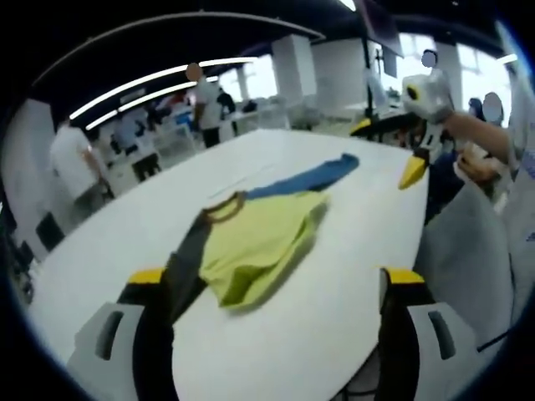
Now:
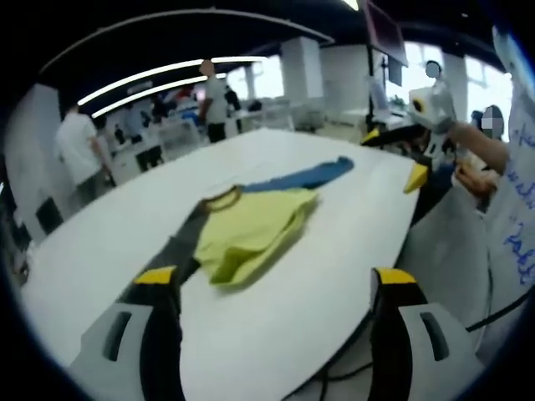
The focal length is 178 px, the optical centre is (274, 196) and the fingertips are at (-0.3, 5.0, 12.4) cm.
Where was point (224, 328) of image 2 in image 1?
[239, 353]
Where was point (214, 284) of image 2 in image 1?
[224, 306]
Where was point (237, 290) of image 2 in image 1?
[249, 310]
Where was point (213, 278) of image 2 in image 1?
[222, 300]
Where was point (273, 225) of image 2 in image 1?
[283, 235]
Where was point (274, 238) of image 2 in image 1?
[285, 250]
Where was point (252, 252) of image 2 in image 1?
[262, 268]
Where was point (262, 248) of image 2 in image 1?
[273, 263]
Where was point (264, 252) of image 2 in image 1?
[275, 267]
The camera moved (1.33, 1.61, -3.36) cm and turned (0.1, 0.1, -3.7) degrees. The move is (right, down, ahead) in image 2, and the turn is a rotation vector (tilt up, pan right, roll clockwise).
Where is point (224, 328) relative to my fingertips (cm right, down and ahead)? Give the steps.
Same point in image 1: (239, 353)
Lens distortion: too large to triangulate
Depth ~ 21.0 cm
Right of the camera ~ -7.8 cm
Down from the camera ~ 20.4 cm
From the fingertips = (right, down, depth) - fingertips = (-7.8, 20.4, 21.0) - (-0.3, 5.0, 12.4) = (-7.5, 15.4, 8.6) cm
Is that point where the fingertips would close? no
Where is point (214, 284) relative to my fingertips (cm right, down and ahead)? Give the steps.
Same point in image 1: (224, 306)
Lens distortion: too large to triangulate
Depth ~ 25.7 cm
Right of the camera ~ -10.1 cm
Down from the camera ~ 14.7 cm
From the fingertips = (right, down, depth) - fingertips = (-10.1, 14.7, 25.7) - (-0.3, 5.0, 12.4) = (-9.8, 9.7, 13.3) cm
Is that point where the fingertips would close? no
